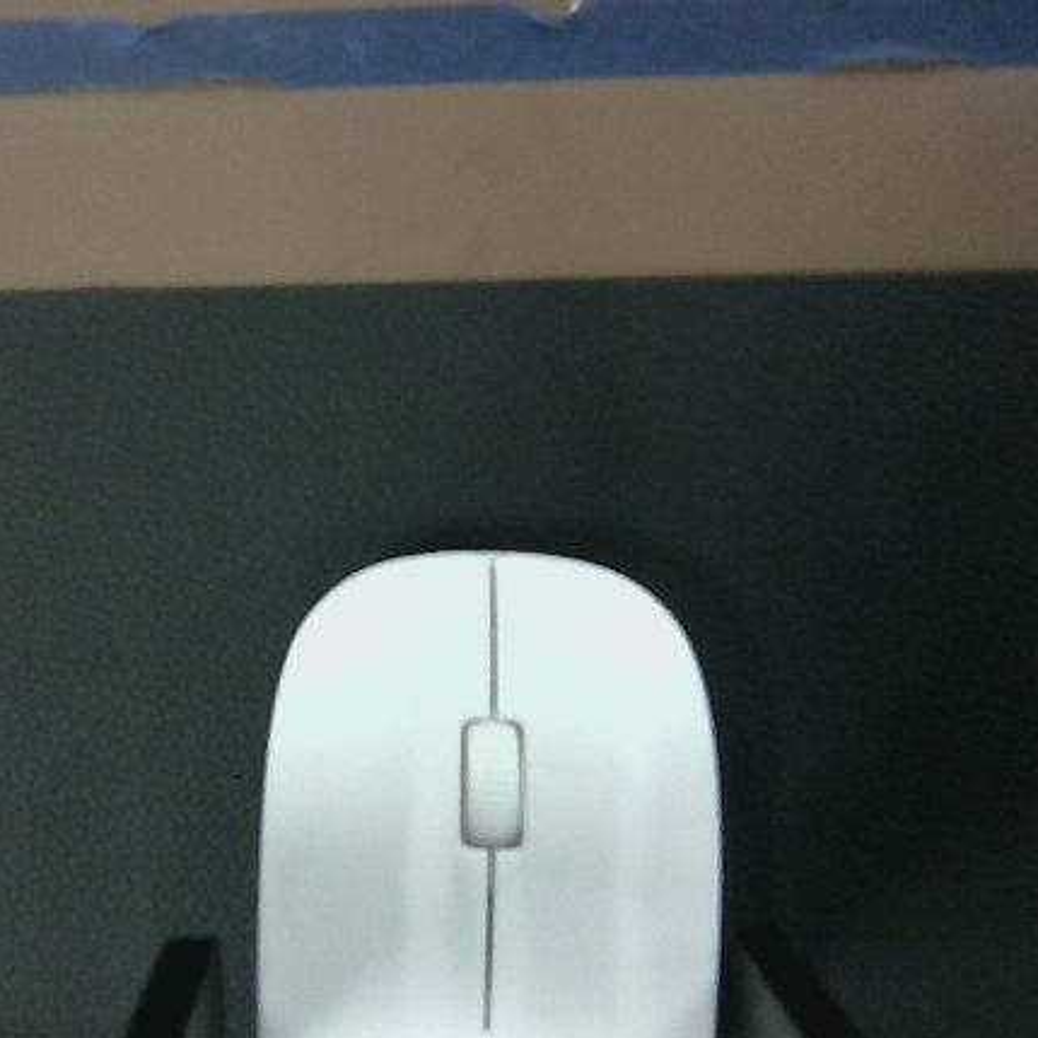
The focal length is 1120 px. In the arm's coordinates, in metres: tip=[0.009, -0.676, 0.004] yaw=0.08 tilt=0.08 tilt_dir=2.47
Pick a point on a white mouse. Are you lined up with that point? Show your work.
White mouse: pixel (491, 870)
Spot straight below the gripper: (468, 983)
Gap right in the picture ≈ 0.003 m
Gap up in the picture ≈ 0.022 m
Picture right, in the arm's axes = (cos(yaw), sin(yaw)) = (cos(0.08), sin(0.08)) = (0.997, 0.080)
Picture up, in the arm's axes = (-sin(yaw), cos(yaw)) = (-0.080, 0.997)
Move = gap right × picture right + gap up × picture up = 0.003 × (0.997, 0.080) + 0.022 × (-0.080, 0.997) = (0.001, 0.022) m
New position = tip + move = (0.009, -0.676) + (0.001, 0.022) = (0.010, -0.654) m
Distance to move = √(0.001² + 0.022²) = 0.022 m
Lined up (within 0.02 m)? 0.022 ≥ 0.02, so no
